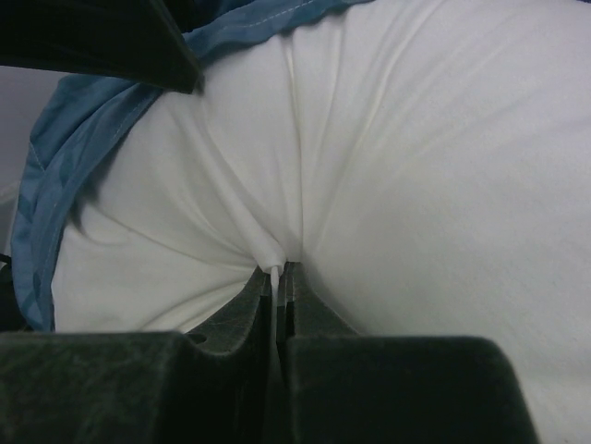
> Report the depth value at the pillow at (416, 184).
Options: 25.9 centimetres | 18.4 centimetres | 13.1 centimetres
13.1 centimetres
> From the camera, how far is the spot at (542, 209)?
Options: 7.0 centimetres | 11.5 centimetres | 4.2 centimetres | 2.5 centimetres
11.5 centimetres
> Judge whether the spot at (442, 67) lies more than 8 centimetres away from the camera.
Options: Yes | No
Yes
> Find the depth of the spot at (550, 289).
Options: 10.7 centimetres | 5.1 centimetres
10.7 centimetres
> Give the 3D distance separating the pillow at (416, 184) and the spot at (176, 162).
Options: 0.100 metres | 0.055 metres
0.100 metres
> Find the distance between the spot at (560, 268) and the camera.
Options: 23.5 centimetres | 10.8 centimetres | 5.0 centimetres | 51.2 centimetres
10.8 centimetres
